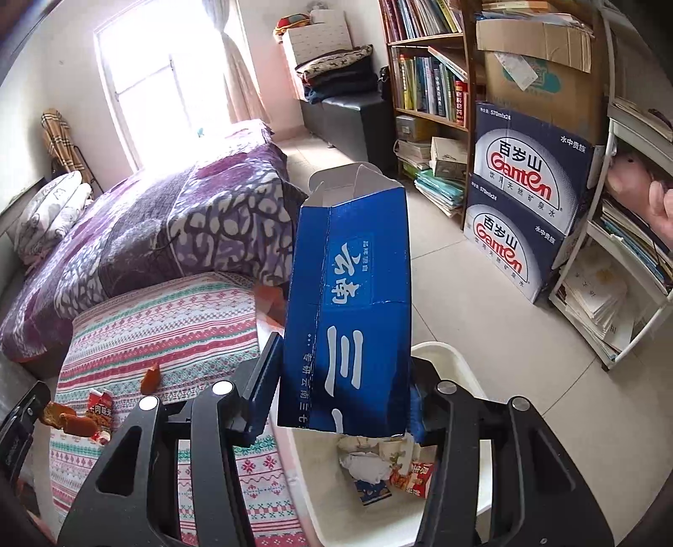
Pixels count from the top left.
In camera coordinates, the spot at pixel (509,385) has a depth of 45.9 cm.
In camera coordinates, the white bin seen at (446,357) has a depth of 29.6 cm.
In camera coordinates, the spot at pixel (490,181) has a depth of 61.9 cm.
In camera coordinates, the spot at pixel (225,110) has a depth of 189.1 cm.
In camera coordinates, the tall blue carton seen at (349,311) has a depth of 9.9 cm.
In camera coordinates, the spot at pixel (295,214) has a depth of 56.0 cm.
